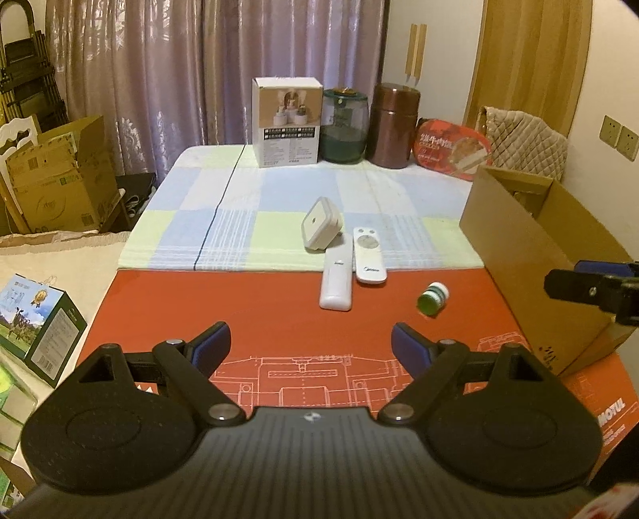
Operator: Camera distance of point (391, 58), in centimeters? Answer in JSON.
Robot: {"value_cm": 113.2}
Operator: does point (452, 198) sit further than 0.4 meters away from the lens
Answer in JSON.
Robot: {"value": true}
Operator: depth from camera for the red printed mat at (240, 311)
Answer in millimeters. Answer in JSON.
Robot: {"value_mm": 348}
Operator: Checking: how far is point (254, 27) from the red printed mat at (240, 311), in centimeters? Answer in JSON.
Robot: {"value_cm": 139.6}
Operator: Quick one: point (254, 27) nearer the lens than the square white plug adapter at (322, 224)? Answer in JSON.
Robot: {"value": false}
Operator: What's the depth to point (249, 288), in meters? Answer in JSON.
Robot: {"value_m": 0.378}
